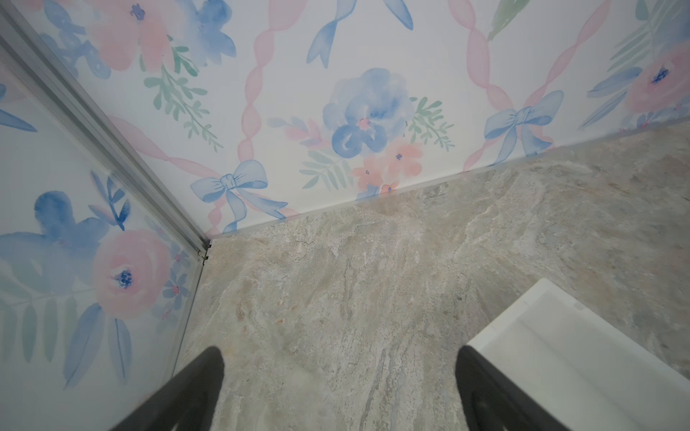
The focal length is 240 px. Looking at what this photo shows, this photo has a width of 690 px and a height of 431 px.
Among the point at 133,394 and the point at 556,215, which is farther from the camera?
the point at 556,215

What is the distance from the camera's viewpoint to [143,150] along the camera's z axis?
38.8 cm

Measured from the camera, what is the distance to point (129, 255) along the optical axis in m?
0.370

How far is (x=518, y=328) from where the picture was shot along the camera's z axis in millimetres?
292

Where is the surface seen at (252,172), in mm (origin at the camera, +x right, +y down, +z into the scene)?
(-162, -79, 446)

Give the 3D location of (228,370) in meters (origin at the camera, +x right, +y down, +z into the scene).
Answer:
(-0.150, 0.191, 0.324)

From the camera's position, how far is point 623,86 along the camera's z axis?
0.445m

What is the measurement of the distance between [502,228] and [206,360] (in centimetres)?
43.2

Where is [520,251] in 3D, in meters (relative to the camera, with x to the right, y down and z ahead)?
(0.265, 0.046, 0.355)

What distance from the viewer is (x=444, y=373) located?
0.913ft

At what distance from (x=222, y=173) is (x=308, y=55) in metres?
0.238

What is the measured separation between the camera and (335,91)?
1.244ft

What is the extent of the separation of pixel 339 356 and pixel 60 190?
394 mm

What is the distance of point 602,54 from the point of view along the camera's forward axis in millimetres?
406

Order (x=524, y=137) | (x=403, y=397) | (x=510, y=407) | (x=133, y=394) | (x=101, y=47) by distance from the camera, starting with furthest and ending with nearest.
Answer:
(x=524, y=137)
(x=133, y=394)
(x=101, y=47)
(x=403, y=397)
(x=510, y=407)

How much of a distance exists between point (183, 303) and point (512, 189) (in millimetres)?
629

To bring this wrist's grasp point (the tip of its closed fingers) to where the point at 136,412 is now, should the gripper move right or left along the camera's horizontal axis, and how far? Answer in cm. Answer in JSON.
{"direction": "left", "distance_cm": 5.3}

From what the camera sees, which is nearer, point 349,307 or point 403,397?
point 403,397

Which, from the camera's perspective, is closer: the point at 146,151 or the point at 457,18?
the point at 457,18

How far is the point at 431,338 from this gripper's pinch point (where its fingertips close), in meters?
0.255

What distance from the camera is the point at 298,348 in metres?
0.326

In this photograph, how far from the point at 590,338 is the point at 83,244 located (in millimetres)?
575

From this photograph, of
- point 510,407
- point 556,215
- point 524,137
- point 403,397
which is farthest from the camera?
point 524,137

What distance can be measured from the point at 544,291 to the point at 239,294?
406mm

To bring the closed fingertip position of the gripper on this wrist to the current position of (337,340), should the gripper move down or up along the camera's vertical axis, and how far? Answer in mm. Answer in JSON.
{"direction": "down", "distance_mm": 101}

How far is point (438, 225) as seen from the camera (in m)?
0.412

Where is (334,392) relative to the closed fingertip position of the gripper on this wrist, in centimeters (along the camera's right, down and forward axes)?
(-0.7, 14.2, 19.3)
